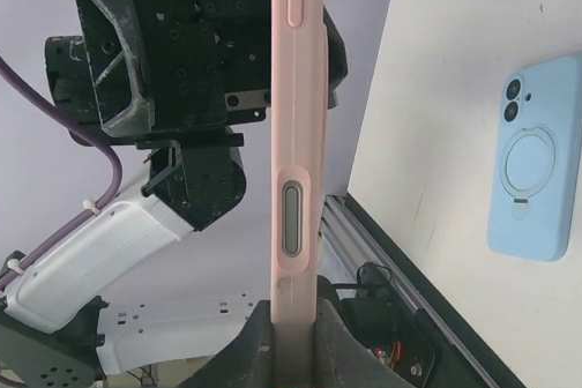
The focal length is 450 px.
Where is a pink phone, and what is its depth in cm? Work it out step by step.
Pixel: (297, 25)
Opposite edges: (273, 181), (321, 181)
Apparent size = 321 - 273 = 48 px
Physical size ≈ 1.2 cm
Distance = focal length * physical size / apparent size = 450 * 1.2 / 48 = 11.2 cm
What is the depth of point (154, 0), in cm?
20.5
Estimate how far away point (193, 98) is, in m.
0.23
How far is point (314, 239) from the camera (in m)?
0.12
